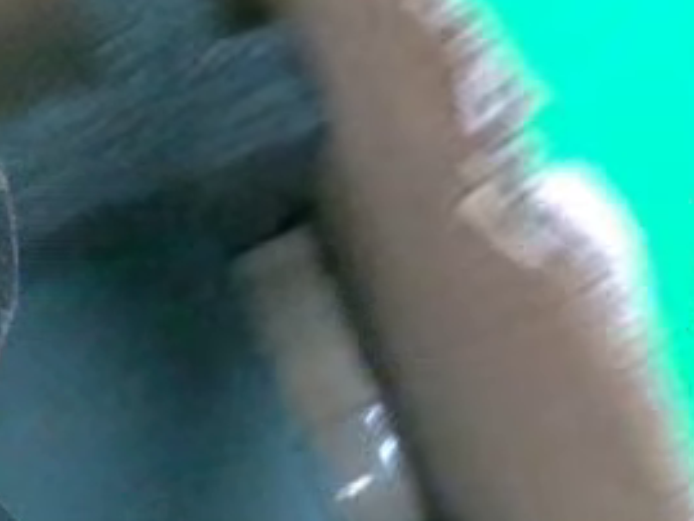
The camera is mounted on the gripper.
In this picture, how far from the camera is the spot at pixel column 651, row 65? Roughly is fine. about 43 centimetres
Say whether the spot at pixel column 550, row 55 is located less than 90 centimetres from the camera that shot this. yep
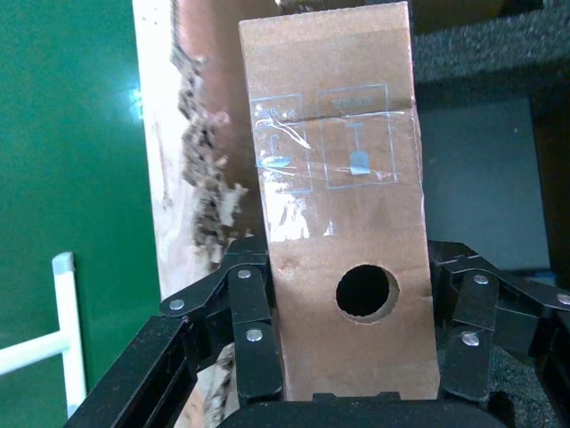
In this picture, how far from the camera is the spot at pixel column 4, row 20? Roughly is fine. about 47 centimetres
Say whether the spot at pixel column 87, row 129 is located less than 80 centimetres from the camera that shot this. yep
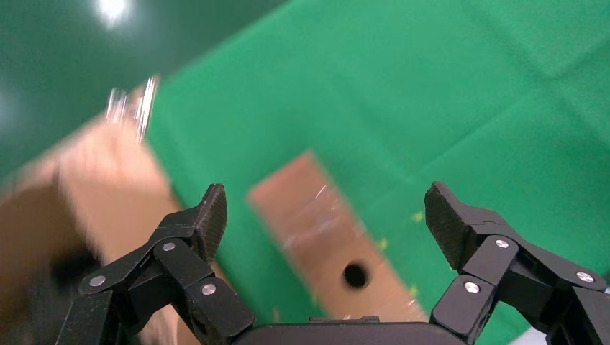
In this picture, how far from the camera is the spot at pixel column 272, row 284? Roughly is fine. about 43 centimetres
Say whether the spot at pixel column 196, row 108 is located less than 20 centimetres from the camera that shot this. nope
